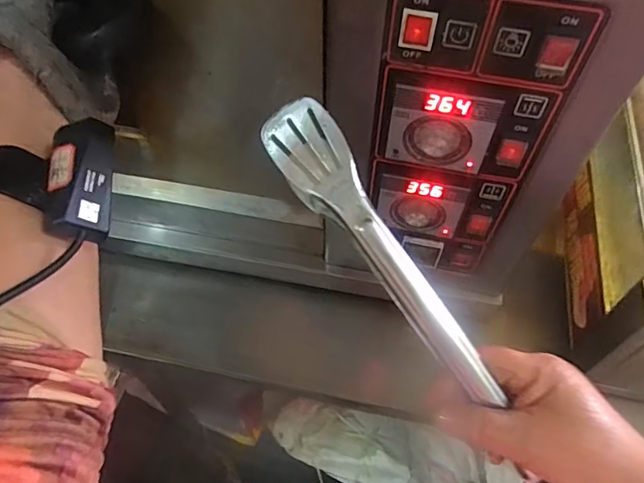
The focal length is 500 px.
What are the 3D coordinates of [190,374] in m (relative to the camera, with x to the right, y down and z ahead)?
(-0.301, 0.303, 1.140)

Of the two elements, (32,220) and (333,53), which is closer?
(32,220)

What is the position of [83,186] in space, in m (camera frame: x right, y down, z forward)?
(-0.138, -0.032, 0.289)

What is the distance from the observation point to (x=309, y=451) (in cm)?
106.1

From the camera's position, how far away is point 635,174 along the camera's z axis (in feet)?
1.966

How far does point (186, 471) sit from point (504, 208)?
99.0 cm

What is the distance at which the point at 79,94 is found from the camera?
0.356 meters

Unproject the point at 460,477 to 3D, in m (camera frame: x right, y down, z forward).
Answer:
(0.268, 0.454, 0.962)

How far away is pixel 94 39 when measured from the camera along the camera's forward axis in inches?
15.46

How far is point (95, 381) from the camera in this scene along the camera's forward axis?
276 mm

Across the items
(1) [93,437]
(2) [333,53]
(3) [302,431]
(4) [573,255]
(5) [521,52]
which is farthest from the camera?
(3) [302,431]

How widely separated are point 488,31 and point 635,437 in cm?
28.2

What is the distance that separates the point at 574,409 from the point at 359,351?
561mm

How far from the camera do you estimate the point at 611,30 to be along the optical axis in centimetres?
34.5

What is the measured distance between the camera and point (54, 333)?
269 mm

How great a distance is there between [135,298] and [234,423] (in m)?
0.565

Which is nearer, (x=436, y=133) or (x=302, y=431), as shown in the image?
(x=436, y=133)

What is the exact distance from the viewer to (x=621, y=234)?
605mm

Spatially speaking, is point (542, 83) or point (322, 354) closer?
point (542, 83)

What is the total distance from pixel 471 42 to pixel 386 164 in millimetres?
157

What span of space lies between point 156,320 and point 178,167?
266 millimetres

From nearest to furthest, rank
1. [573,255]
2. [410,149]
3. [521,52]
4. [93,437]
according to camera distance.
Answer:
[93,437], [521,52], [410,149], [573,255]

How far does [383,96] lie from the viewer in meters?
0.440
